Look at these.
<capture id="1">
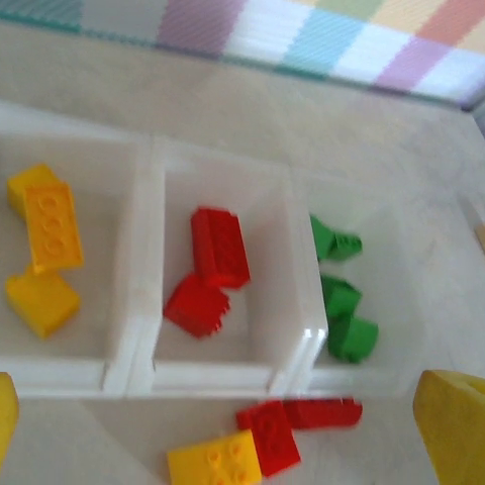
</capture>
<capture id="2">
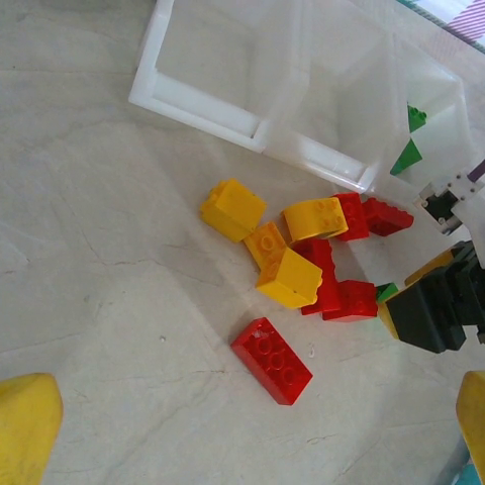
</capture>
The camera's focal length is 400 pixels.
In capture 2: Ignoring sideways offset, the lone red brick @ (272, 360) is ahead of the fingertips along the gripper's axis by 171 millimeters.
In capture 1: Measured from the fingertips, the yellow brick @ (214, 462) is 191 millimeters away.
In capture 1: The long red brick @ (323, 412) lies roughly 250 millimeters from the fingertips.
